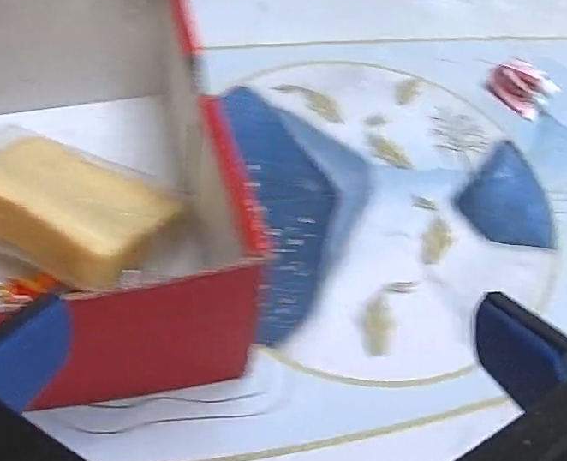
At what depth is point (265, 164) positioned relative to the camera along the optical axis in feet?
1.292

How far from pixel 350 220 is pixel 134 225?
5.27 inches

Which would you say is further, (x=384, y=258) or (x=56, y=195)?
(x=384, y=258)

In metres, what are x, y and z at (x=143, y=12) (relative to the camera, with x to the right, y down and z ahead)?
(-0.083, -0.127, 0.358)

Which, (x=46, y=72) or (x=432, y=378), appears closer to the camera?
(x=432, y=378)

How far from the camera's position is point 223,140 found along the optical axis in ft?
0.840

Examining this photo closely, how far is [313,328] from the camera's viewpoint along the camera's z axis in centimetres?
33.2

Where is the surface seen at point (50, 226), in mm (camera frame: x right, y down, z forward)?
(-106, 0, 279)

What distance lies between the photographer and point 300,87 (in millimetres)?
439

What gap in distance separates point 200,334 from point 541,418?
193 millimetres

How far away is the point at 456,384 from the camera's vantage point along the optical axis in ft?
1.054

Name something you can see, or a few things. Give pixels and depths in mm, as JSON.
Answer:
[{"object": "patterned table mat", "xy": [367, 191], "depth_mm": 391}, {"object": "red-white packet", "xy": [519, 84], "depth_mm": 457}, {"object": "red box", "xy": [151, 346], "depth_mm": 252}]

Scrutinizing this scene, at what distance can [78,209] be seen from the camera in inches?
11.44

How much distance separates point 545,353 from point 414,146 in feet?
1.068

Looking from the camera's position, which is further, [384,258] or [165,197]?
[384,258]

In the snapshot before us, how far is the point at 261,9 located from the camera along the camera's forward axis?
19.22 inches

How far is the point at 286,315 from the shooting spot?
335mm

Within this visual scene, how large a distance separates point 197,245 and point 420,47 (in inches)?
10.08
